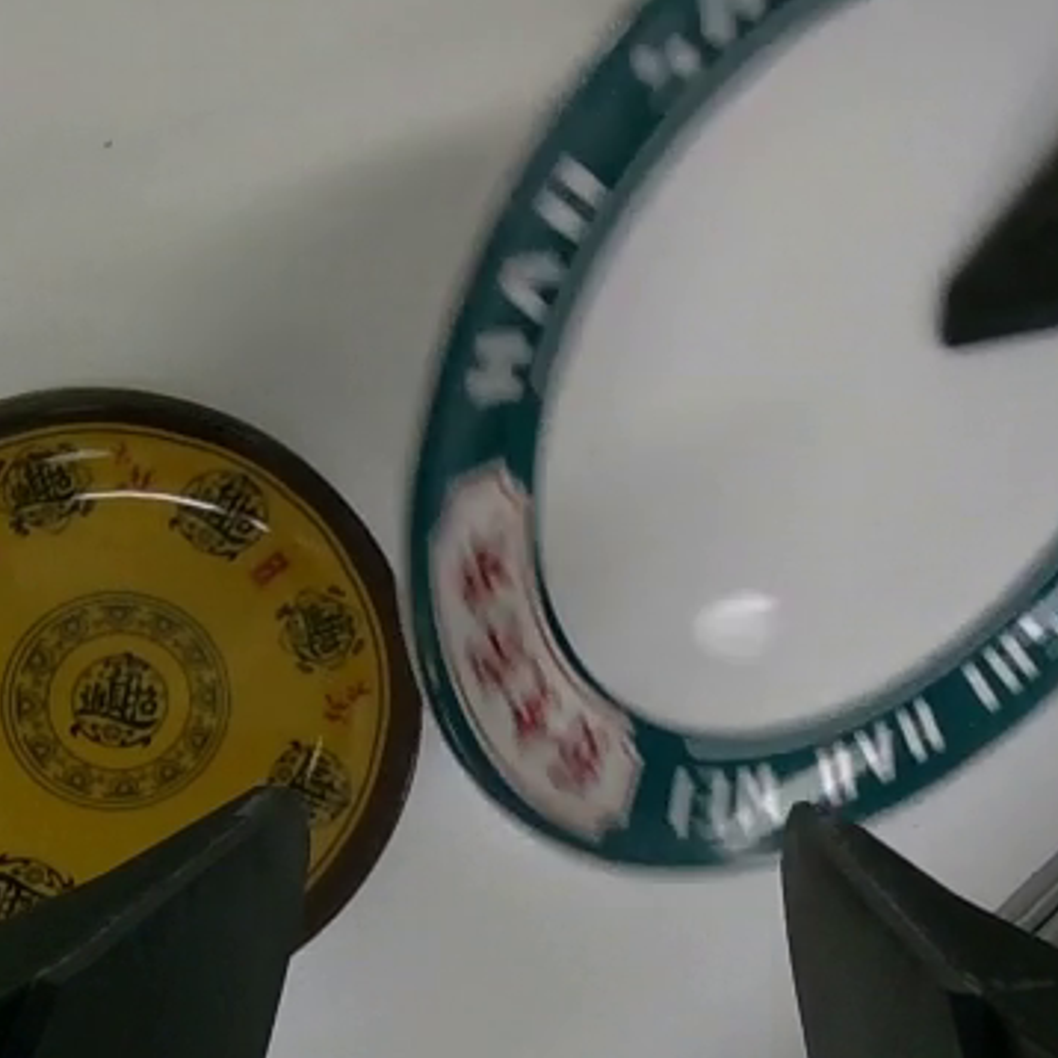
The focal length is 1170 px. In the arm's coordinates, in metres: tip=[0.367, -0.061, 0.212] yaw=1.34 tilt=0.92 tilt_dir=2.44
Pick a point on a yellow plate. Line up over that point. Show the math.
Yellow plate: at (87, 616)
Where the gripper would land: (209, 701)
Error right in the image ≈ -0.030 m
Error up in the image ≈ 0.023 m
Image right, in the arm's axes = (cos(yaw), sin(yaw)) = (cos(1.34), sin(1.34)) = (0.229, 0.973)
Image up, in the arm's axes = (-sin(yaw), cos(yaw)) = (-0.973, 0.229)
Move = error right * image right + error up * image up = -0.030 * (0.229, 0.973) + 0.023 * (-0.973, 0.229) = (-0.029, -0.024) m
Target = tip + move = (0.367, -0.061) + (-0.029, -0.024) = (0.338, -0.085) m
Distance to move = sqrt((-0.029)^2 + (-0.024)^2) = 0.038 m
Lined up already (within 0.02 m)? 0.038 >= 0.02, so no
